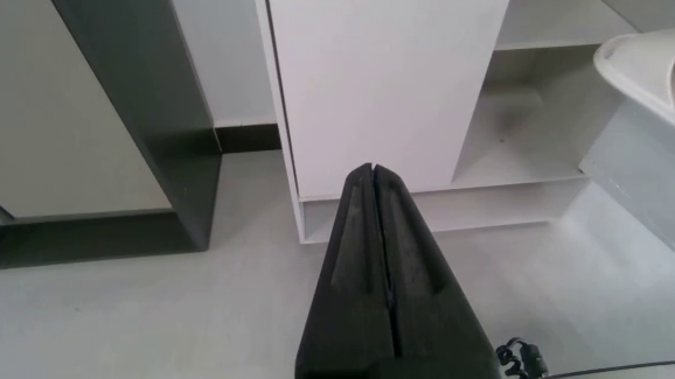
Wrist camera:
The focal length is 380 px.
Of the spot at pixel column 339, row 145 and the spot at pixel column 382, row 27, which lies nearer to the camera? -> the spot at pixel column 382, row 27
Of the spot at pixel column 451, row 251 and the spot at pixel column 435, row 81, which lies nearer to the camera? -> the spot at pixel column 435, row 81
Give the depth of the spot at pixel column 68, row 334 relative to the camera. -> 480 mm
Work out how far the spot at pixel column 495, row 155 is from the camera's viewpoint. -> 507 mm
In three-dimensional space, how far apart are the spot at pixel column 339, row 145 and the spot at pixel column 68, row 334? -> 419 mm
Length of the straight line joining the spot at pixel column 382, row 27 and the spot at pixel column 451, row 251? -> 348 mm
